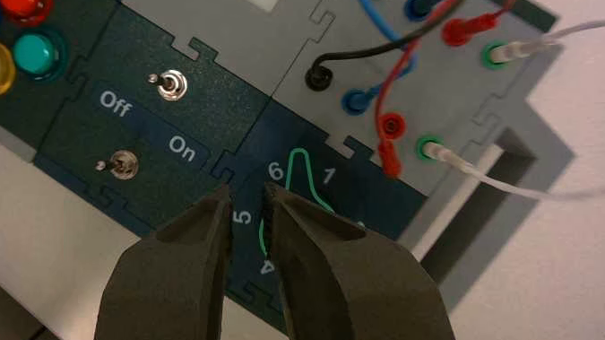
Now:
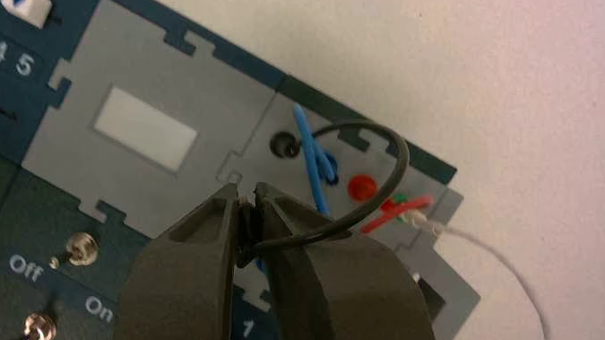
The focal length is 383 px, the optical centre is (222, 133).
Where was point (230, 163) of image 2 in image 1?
[325, 4]
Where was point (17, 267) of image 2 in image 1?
[107, 103]
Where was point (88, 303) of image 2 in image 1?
[172, 142]
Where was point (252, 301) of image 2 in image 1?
[335, 147]
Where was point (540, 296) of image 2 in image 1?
out of view
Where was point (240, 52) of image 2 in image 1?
out of view
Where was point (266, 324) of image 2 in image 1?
[347, 171]
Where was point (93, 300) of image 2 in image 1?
[177, 139]
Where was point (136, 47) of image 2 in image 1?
out of view
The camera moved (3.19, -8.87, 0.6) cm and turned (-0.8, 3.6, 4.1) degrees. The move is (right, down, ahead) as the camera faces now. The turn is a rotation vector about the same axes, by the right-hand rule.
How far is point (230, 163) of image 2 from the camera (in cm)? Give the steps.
Match in image 1: (325, 4)
Lens distortion: small
Without the rotation = (325, 4) rotated by (0.8, -3.6, -4.1) degrees = (291, -6)
Disparity in y = -6 - 163 = -169 px
Pixels from centre = -6 - 133 = -139 px
Depth = (focal length * move down - pixels from centre * move ahead) / disparity = (383 * (-8.87) - (-139) * 0.6) / (-169) = (-3397.21 - (-83.4)) / (-169) = -3313.81 / (-169) = 19.6 cm
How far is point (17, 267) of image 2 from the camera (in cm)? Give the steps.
Match in image 1: (107, 103)
Lens distortion: small
Without the rotation = (107, 103) rotated by (0.8, -3.6, -4.1) degrees = (78, 106)
Disparity in y = 106 - 267 = -161 px
Pixels from centre = 106 - 133 = -27 px
Depth = (focal length * move down - pixels from centre * move ahead) / disparity = (383 * (-8.87) - (-27) * 0.6) / (-161) = (-3397.21 - (-16.2)) / (-161) = -3381.01 / (-161) = 21.0 cm
